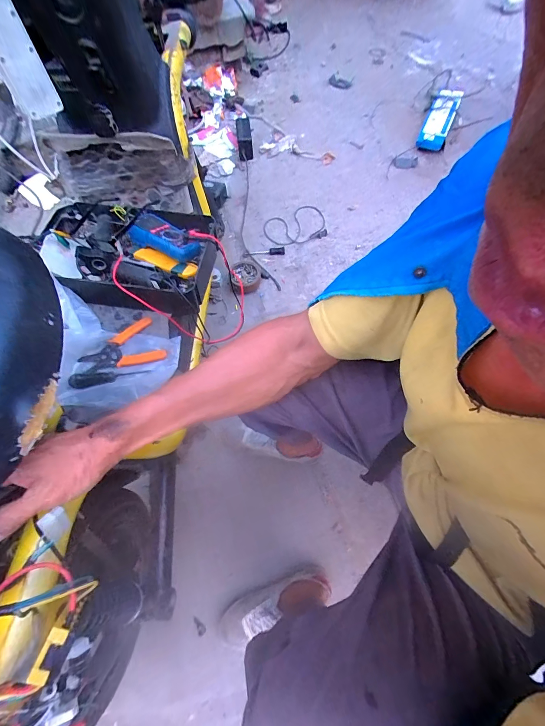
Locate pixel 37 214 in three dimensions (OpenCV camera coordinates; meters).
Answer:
(-0.922, -0.581, 1.269)

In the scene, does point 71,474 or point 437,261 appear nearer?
point 437,261

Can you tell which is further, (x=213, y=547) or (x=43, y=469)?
(x=213, y=547)

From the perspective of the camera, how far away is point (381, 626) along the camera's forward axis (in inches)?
14.43

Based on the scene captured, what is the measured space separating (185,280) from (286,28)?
2018mm

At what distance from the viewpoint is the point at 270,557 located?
800 mm

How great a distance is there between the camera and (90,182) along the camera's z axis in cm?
69.9

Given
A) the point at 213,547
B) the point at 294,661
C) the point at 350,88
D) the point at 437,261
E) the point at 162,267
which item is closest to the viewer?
the point at 437,261

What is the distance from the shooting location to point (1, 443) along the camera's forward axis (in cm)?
24.9

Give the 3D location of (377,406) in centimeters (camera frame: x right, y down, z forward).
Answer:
(16.1, 6.6, 49.5)

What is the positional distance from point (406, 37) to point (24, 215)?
1.96 metres

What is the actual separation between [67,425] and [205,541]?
0.54m

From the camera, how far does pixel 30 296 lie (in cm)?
31.2

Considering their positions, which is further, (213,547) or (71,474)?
(213,547)

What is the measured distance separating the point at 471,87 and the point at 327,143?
665 mm

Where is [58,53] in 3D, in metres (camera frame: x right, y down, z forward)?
(-0.335, -0.484, 0.507)

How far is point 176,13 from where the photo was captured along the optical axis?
0.74 meters

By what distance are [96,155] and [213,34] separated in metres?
1.23

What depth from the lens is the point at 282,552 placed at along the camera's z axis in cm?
80.2

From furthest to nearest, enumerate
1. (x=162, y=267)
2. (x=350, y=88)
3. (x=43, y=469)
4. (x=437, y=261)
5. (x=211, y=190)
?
(x=350, y=88), (x=211, y=190), (x=162, y=267), (x=43, y=469), (x=437, y=261)

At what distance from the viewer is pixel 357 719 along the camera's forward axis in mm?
303

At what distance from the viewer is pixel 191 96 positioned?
1.35 meters

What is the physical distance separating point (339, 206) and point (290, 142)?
39.4cm
